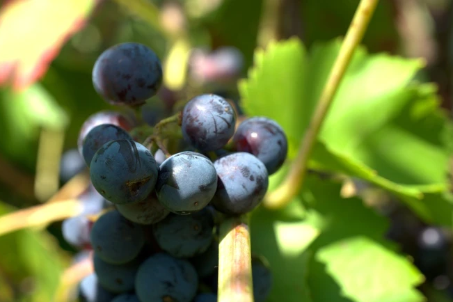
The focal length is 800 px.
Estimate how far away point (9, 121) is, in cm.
26.6
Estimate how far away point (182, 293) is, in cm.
15.9
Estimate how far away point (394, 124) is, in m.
0.193
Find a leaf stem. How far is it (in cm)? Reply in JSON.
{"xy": [27, 219], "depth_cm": 22.2}
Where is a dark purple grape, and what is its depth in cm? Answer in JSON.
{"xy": [127, 74], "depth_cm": 16.1}
